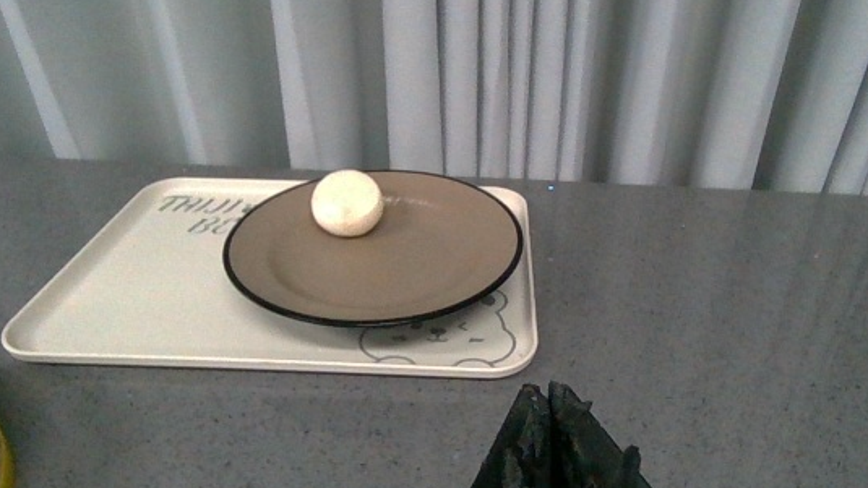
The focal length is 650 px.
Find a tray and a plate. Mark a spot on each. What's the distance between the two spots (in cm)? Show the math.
Tray: pixel (146, 297), depth: about 50.6 cm
Plate: pixel (446, 242), depth: about 54.1 cm
Offset across the image: about 23.9 cm
Depth offset = 54.1 - 50.6 = 3.5 cm
Straight-line distance = sqrt(offset across the image^2 + depth offset^2) = sqrt(23.9^2 + 3.5^2) = 24.2 cm
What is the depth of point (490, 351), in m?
0.46
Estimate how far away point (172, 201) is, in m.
0.65
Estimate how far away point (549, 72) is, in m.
0.62
